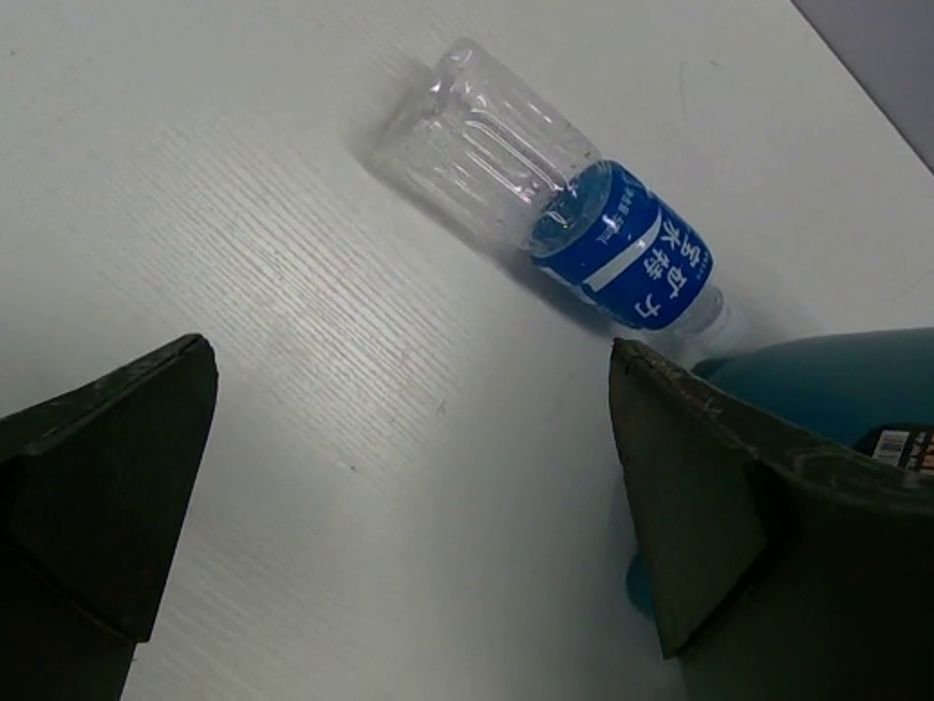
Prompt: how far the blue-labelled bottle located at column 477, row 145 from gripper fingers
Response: About 9.4 in

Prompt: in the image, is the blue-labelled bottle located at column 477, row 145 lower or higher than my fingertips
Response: Higher

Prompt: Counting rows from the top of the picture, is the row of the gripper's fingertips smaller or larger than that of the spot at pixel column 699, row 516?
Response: Smaller

